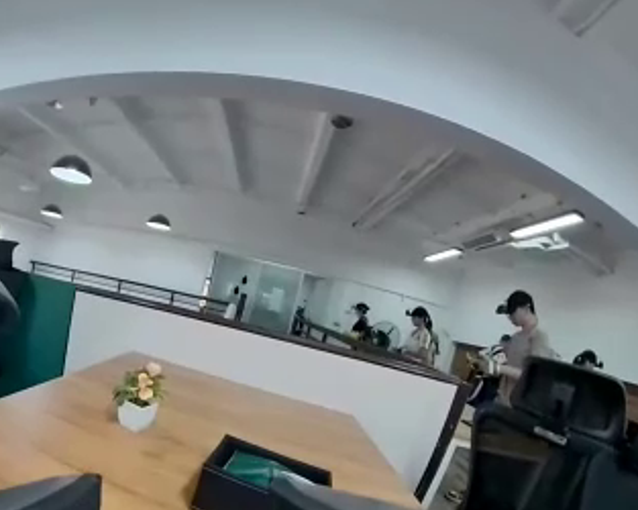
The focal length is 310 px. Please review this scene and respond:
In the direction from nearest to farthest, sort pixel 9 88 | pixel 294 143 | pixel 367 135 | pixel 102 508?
pixel 102 508, pixel 9 88, pixel 367 135, pixel 294 143

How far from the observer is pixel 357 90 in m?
1.55

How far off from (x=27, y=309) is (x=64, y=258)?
20.158 ft

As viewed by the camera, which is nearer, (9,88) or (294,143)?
(9,88)

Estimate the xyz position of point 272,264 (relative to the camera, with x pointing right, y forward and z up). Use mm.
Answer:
(-978, 6698, -182)

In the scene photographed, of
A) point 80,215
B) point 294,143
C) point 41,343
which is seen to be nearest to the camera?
point 41,343

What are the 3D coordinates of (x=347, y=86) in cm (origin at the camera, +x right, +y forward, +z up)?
(17.6, 155.0, 81.4)

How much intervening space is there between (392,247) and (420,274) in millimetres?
855

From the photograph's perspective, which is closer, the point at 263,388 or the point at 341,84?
the point at 263,388

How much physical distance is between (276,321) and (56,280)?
18.661 feet

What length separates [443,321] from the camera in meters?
7.13

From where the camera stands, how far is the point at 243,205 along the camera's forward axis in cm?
662.0

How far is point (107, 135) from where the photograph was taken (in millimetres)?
4374

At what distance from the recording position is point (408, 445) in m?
1.30

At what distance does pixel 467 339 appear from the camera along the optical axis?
21.181 feet

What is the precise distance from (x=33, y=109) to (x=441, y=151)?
5.57 meters

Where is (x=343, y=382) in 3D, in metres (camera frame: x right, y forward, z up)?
(0.126, 1.283, -0.526)

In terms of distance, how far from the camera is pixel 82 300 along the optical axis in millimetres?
1137

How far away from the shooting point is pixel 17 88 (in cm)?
131.9

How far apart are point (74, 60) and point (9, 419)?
202.5 cm

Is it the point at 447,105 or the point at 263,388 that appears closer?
the point at 263,388

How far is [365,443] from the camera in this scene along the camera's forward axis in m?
0.95

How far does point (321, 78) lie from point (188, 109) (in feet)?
11.24
